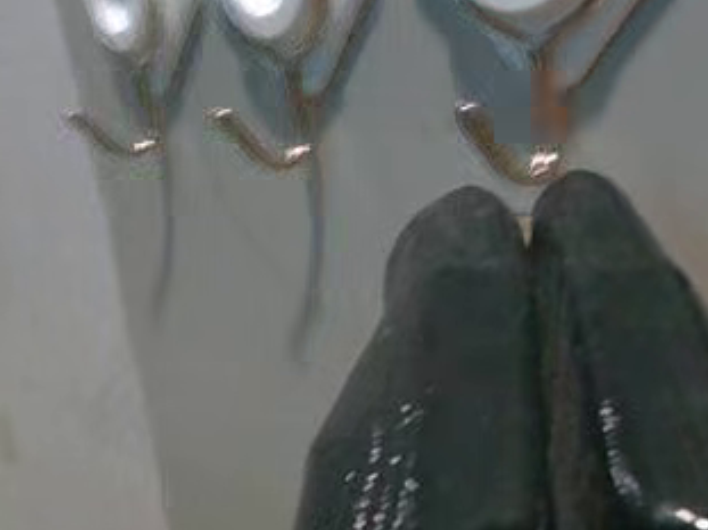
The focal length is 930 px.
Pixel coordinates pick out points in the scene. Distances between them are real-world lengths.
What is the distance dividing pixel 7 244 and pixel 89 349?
0.06 metres

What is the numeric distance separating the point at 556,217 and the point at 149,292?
0.574 ft

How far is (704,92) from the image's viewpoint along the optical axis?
4.52 inches

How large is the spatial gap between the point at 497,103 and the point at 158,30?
9.6 cm

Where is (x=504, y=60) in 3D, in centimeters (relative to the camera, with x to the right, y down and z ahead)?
(2.3, -3.1, 13.6)

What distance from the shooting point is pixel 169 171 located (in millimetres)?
224

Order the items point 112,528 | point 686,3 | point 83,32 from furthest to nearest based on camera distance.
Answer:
point 112,528, point 83,32, point 686,3

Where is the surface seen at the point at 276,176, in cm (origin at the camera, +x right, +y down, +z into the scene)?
(-1.6, -1.9, 19.2)

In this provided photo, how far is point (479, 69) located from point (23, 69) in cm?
18.2

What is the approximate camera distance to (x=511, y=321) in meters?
0.07

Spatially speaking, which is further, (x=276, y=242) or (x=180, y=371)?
(x=180, y=371)

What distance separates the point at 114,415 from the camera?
0.952 feet

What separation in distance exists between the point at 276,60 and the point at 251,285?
5.6 centimetres

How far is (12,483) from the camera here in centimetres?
39.7

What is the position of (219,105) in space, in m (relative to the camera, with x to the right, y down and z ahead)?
(-0.029, -0.035, 0.200)

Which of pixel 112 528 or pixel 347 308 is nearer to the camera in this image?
pixel 347 308

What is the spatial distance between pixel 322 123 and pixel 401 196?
0.02 meters

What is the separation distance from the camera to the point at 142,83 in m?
0.22

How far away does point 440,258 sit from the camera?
0.266 ft

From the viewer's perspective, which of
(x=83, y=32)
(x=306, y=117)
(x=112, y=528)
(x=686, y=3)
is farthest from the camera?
(x=112, y=528)

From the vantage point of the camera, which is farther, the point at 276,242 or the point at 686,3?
the point at 276,242

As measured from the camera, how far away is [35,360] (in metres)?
0.34

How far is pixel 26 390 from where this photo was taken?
352mm
